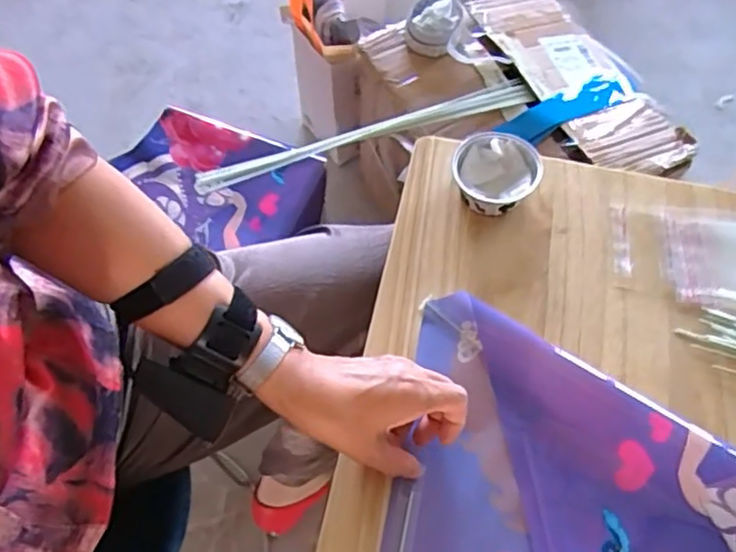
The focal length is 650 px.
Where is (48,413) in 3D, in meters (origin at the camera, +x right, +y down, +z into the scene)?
(-0.199, 0.085, 0.406)

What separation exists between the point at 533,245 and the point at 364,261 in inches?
6.40

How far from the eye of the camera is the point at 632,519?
0.503 m

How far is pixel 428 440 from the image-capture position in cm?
52.1

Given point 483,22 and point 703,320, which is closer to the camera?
point 703,320

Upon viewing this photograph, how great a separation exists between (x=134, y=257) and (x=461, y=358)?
0.937 feet

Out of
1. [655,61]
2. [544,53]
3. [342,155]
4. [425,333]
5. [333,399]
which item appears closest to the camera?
[333,399]

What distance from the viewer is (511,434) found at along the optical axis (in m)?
0.527

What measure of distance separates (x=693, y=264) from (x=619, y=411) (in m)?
0.186

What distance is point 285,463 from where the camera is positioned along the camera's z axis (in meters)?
0.870

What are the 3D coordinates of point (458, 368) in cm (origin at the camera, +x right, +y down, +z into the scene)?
(7.8, 7.9, 56.3)

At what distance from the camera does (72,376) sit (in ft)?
1.447

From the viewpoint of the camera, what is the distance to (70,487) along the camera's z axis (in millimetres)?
422

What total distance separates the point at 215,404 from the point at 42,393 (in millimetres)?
108

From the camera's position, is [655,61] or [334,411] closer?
[334,411]

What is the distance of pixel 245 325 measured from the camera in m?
0.438

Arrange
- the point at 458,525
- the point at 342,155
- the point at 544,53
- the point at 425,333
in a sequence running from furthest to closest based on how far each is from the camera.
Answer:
the point at 342,155 > the point at 544,53 > the point at 425,333 > the point at 458,525

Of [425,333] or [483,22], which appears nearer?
[425,333]

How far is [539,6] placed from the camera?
1052mm

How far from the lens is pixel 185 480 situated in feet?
2.014

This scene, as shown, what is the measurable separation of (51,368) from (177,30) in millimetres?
1292

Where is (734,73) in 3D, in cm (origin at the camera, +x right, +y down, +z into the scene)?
(86.5, -47.7, 154.2)

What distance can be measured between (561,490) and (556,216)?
258 millimetres
